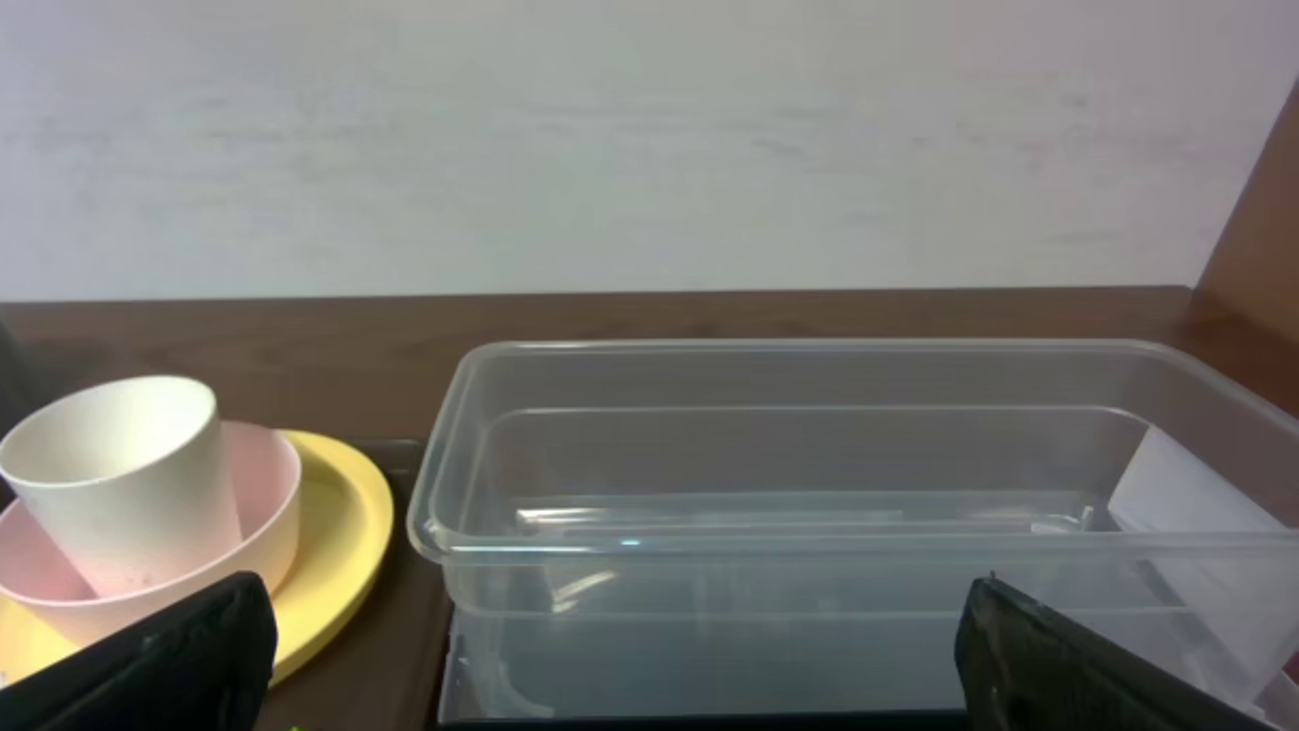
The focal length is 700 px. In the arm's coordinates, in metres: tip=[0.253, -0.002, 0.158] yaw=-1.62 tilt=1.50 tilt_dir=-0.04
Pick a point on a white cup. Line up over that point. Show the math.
White cup: at (110, 483)
Spot straight below the gripper: below the picture
Error right in the picture ≈ -0.181 m
Error up in the picture ≈ 0.129 m
Picture right, in the arm's axes = (cos(yaw), sin(yaw)) = (cos(-1.62), sin(-1.62)) = (-0.049, -0.999)
Picture up, in the arm's axes = (-sin(yaw), cos(yaw)) = (0.999, -0.049)
Move = error right · picture right + error up · picture up = -0.181 · (-0.049, -0.999) + 0.129 · (0.999, -0.049) = (0.138, 0.174) m
Goal = tip + move = (0.253, -0.002) + (0.138, 0.174) = (0.391, 0.172) m
Distance to move = √(0.138² + 0.174²) = 0.222 m
Lined up to begin with (within 0.02 m)? 0.222 ≥ 0.02, so no
